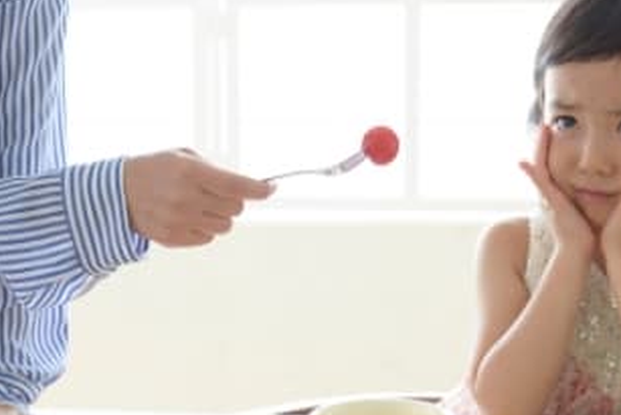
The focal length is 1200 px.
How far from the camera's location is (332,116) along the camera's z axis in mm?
3318

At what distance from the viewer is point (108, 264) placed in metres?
1.10

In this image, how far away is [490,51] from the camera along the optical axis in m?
3.25

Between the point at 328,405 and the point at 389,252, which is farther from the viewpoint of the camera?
the point at 389,252

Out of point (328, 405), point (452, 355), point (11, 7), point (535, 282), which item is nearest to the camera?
point (328, 405)

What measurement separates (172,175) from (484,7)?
7.54 feet

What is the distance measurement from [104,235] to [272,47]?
228cm

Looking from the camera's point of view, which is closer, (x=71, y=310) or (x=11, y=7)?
(x=11, y=7)

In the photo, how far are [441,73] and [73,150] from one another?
3.50 ft

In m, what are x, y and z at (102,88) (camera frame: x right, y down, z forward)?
(-0.59, -0.34, 3.40)

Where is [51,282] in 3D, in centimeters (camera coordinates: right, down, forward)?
(-24, 7, 111)

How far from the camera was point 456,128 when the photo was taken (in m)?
3.30

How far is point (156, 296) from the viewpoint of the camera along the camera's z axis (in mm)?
3216

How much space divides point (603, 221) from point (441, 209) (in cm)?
187

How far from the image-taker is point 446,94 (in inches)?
129

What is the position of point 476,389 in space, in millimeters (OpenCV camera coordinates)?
(169, 186, 1232)

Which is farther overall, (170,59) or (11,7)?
(170,59)

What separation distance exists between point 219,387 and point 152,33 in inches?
39.1

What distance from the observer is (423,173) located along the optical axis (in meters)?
3.30

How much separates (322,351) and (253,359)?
186 mm

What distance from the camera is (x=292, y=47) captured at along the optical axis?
3.31 metres

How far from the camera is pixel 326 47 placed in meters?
3.30

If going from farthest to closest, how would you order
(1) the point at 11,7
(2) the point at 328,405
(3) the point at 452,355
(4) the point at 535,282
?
1. (3) the point at 452,355
2. (4) the point at 535,282
3. (1) the point at 11,7
4. (2) the point at 328,405
